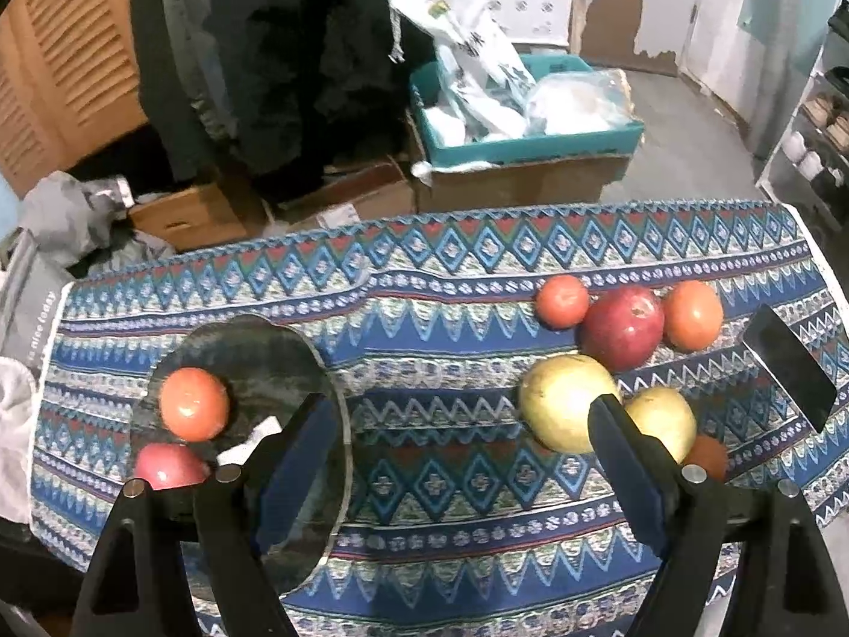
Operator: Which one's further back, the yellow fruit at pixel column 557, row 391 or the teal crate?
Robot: teal crate
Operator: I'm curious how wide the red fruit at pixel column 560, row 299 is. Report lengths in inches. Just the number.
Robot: 1.8
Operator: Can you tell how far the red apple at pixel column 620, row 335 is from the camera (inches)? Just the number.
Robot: 10.4
